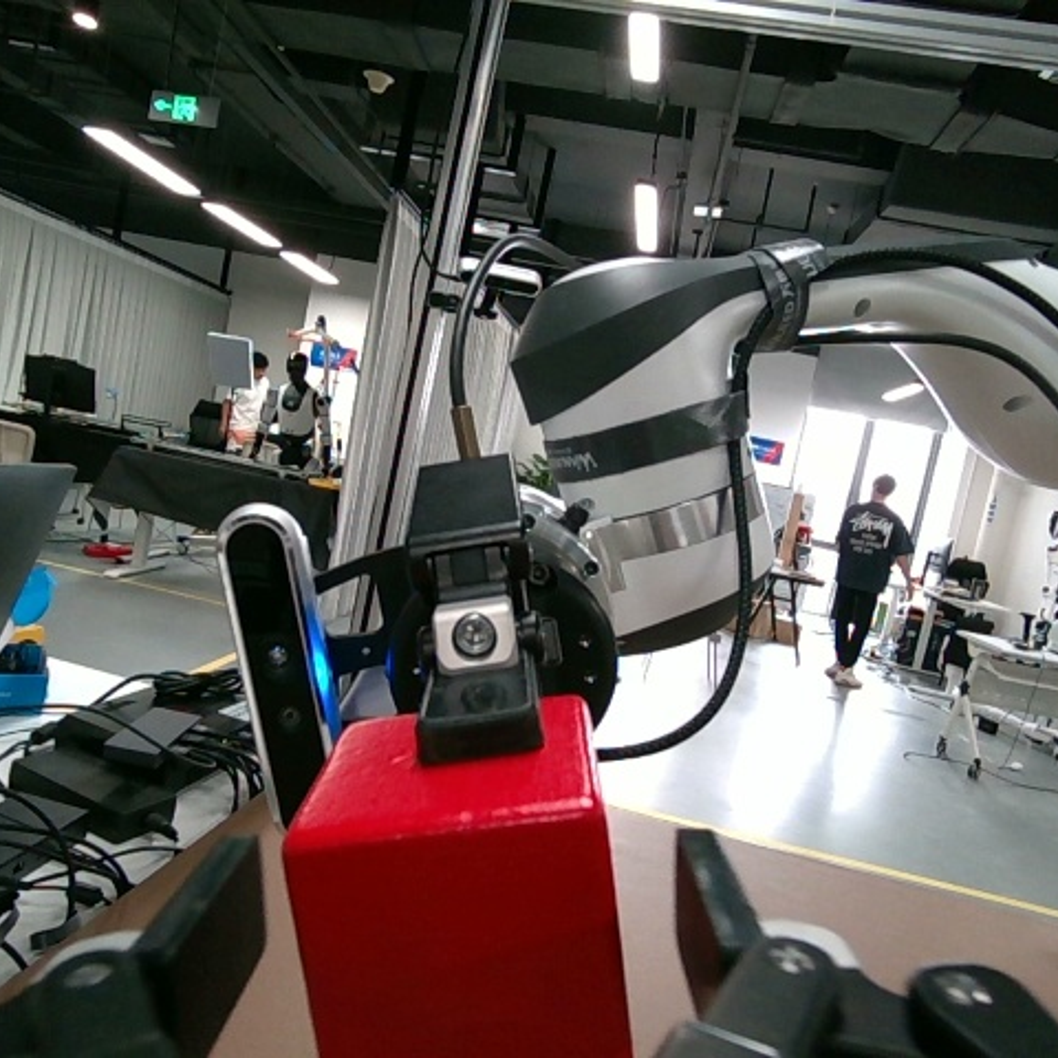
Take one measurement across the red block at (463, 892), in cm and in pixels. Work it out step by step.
Real size ≈ 5.3 cm
Edge pixels: (294, 913), (612, 875)
Size in the image = √((612 - 294)² + (913 - 875)²) = 320 px
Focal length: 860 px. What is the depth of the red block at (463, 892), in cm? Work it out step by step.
Depth = focal length · real size / size in the image = 860 · 5.3 / 320 = 14.2 cm
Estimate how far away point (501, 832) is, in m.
0.142
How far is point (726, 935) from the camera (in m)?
0.118
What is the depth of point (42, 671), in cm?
127.5
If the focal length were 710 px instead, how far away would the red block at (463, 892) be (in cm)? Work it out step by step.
Depth = focal length · real size / size in the image = 710 · 5.3 / 320 = 11.8 cm
